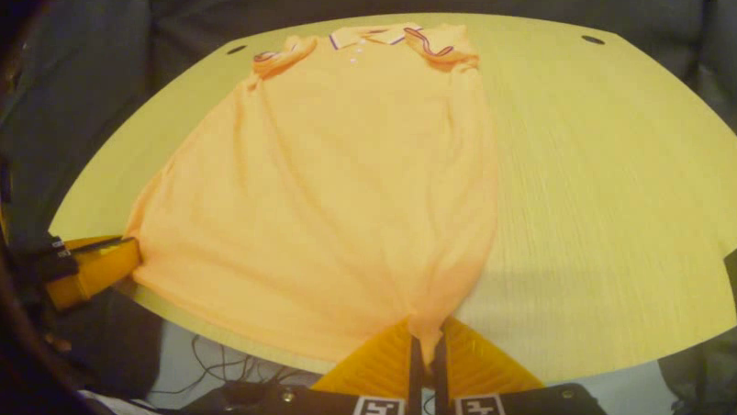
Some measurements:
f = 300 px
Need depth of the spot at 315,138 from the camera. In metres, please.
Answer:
It's 0.271 metres away.
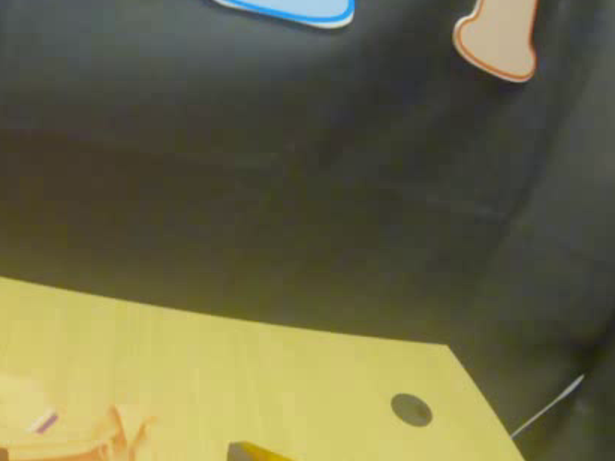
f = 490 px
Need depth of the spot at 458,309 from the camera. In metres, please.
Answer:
It's 0.666 metres away.
